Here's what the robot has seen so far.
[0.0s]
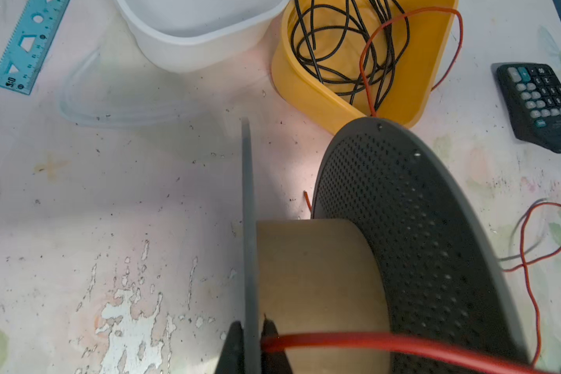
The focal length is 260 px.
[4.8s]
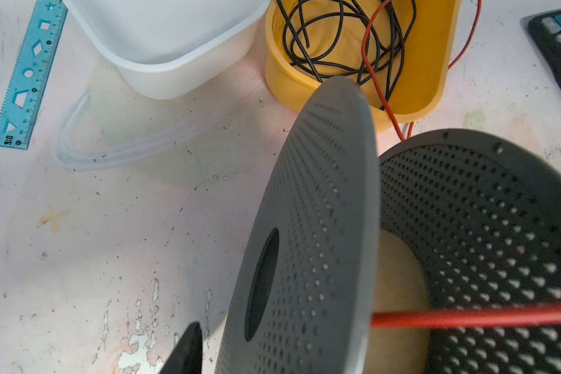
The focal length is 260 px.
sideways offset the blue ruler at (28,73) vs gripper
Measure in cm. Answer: 20.9 cm left.
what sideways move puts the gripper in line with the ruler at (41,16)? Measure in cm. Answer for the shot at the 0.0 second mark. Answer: 19.4 cm left.
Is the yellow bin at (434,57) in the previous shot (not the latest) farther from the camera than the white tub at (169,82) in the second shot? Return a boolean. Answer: True
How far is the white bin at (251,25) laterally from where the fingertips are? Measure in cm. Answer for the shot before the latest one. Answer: 0.4 cm right.
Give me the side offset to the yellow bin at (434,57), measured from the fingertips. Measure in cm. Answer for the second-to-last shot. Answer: 20.3 cm right.
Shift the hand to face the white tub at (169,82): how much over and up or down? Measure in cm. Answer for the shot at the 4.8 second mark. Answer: 6.5 cm left / 5.6 cm up.
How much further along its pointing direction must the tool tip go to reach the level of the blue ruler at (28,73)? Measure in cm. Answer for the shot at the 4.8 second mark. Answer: 21.0 cm.
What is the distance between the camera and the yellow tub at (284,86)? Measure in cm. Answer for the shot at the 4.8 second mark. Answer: 24.2 cm.
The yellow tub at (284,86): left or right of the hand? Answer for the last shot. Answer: Right.
